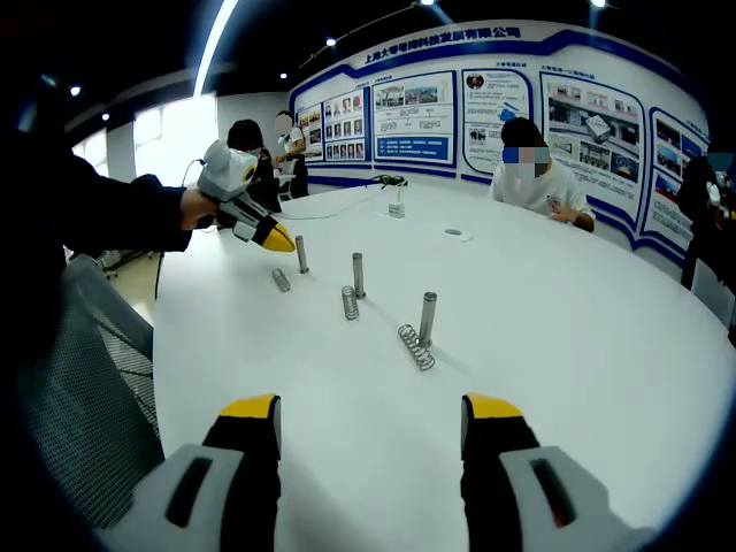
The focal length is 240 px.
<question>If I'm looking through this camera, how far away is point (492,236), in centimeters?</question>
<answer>Approximately 51 cm</answer>
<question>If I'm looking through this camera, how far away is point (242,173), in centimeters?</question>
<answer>Approximately 27 cm</answer>
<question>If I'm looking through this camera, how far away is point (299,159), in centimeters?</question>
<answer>Approximately 228 cm</answer>
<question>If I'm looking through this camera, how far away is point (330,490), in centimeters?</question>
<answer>Approximately 11 cm</answer>
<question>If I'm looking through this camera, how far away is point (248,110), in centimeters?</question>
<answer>Approximately 336 cm</answer>
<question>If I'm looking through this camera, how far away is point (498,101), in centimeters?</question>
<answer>Approximately 144 cm</answer>
